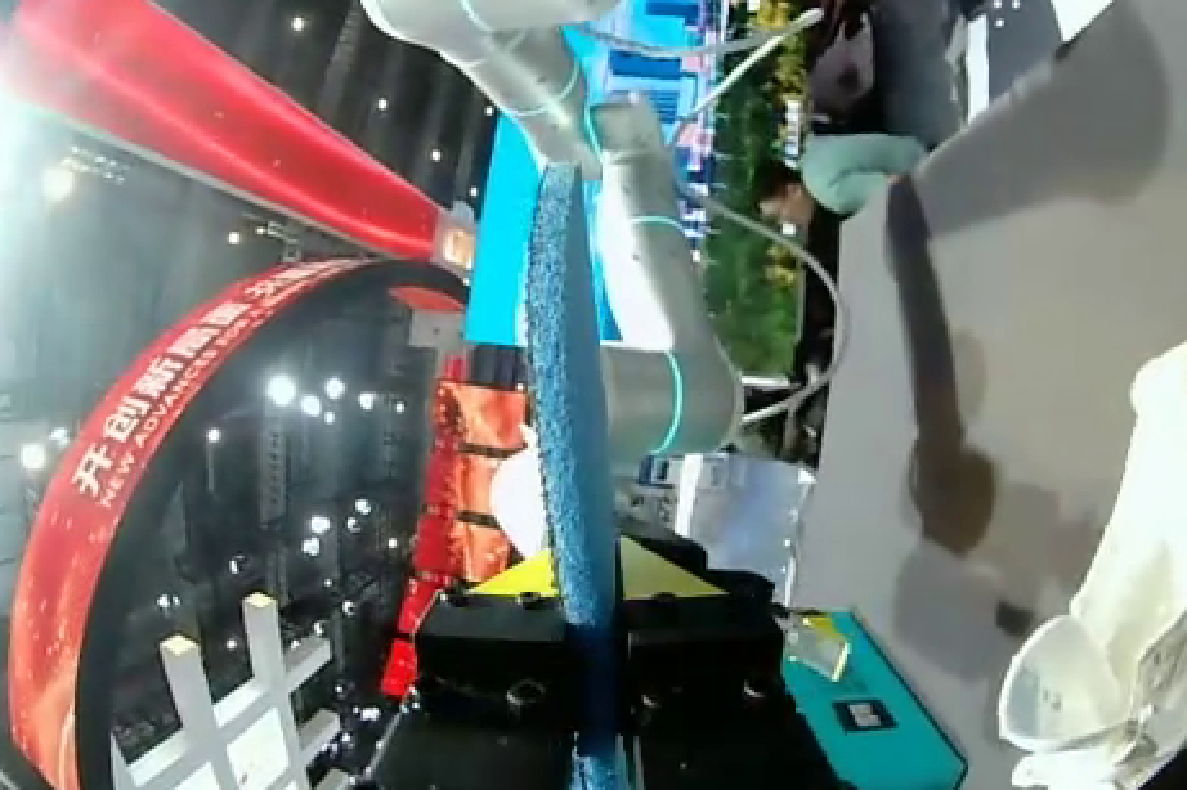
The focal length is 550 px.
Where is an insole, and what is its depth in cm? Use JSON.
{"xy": [562, 397], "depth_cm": 8.1}
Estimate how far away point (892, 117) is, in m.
2.26
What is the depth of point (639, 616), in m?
0.08
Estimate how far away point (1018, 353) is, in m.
0.38
